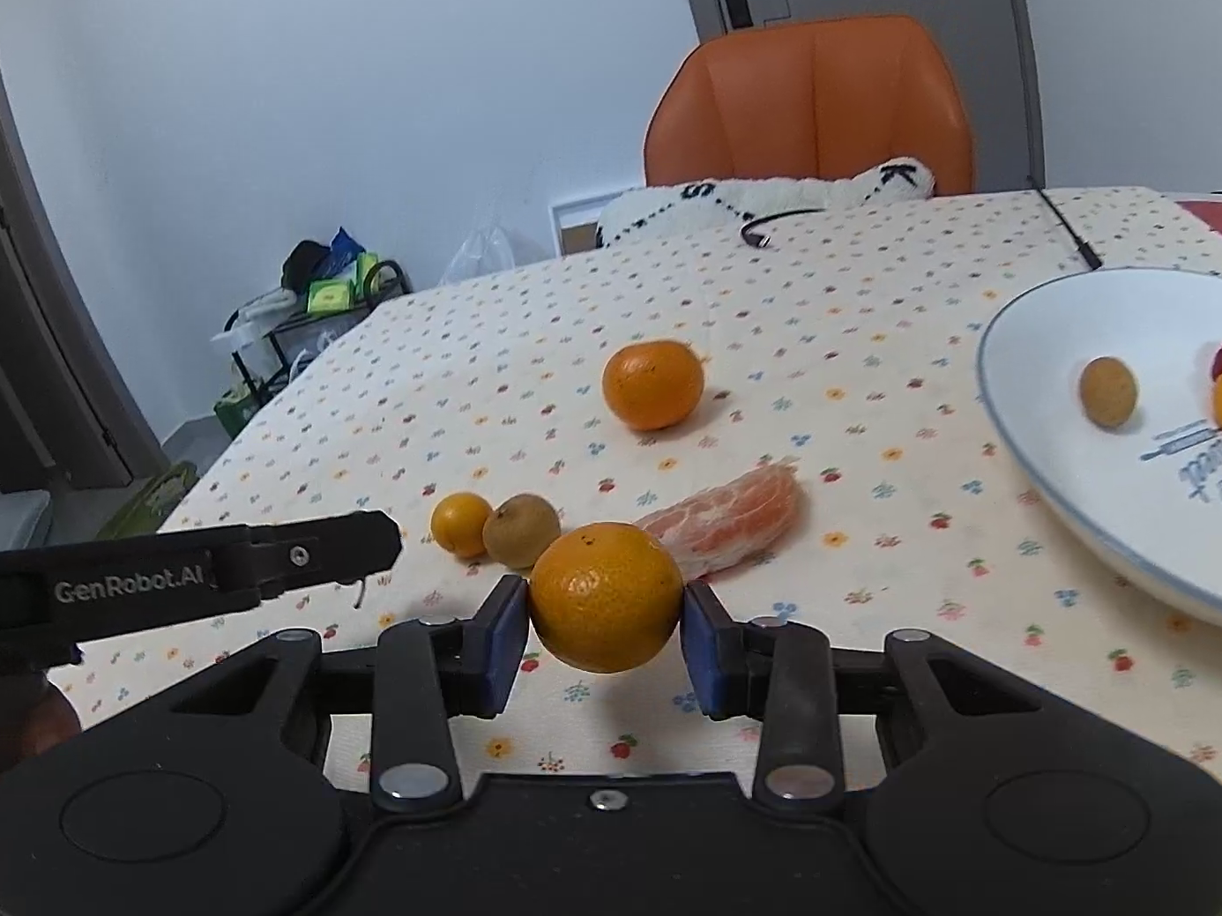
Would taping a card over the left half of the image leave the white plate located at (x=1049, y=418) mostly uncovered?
yes
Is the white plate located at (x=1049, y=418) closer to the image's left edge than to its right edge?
no
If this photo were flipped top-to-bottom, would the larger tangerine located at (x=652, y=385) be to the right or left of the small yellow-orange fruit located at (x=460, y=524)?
right
